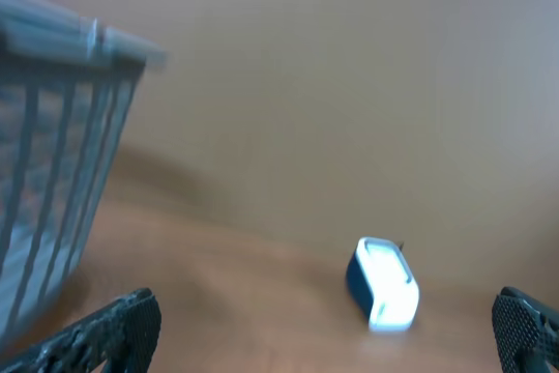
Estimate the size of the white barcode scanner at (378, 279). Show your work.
True span: about 15.8 cm
Opposite edges: (359, 239), (404, 330)
Span in pixels = sqrt((404 - 359)^2 + (330 - 239)^2) = 102 px
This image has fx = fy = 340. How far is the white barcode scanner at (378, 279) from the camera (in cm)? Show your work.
Distance from the camera = focal length * true span / span in pixels = 340 * 15.8 / 102 = 52.7 cm
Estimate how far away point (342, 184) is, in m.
0.640
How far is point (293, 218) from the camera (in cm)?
64.7
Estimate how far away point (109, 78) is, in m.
0.259
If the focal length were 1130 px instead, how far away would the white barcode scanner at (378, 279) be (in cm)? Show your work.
Distance from the camera = focal length * true span / span in pixels = 1130 * 15.8 / 102 = 175.0 cm
